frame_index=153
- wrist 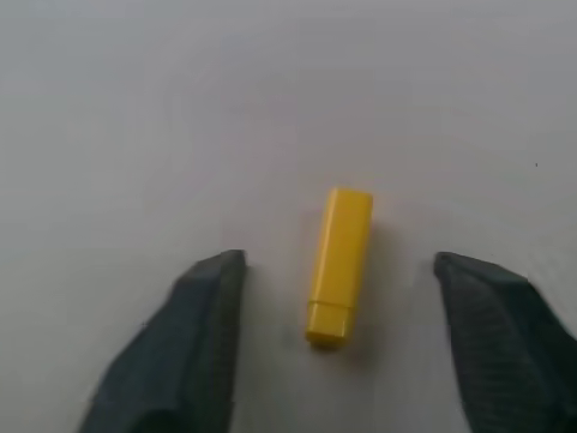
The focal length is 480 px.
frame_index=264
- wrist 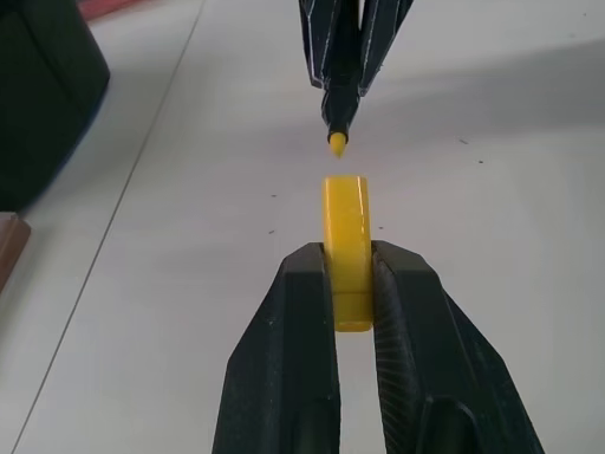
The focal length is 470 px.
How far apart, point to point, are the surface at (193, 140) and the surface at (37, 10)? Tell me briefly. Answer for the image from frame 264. Roughly 13.7 cm.
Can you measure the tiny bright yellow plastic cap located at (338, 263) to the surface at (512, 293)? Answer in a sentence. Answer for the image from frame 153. That's roughly 3.3 cm.
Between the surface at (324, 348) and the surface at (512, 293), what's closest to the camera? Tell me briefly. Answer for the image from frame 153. Looks like the surface at (512, 293).
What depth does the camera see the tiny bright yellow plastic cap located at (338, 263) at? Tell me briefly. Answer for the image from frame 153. 9.5 cm or so.
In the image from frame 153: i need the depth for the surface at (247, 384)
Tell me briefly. Close to 9.3 cm.
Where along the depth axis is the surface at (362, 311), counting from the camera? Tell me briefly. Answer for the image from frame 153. Roughly 10.0 cm from the viewpoint.
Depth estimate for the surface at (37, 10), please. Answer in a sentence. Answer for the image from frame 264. It's 31.5 cm away.
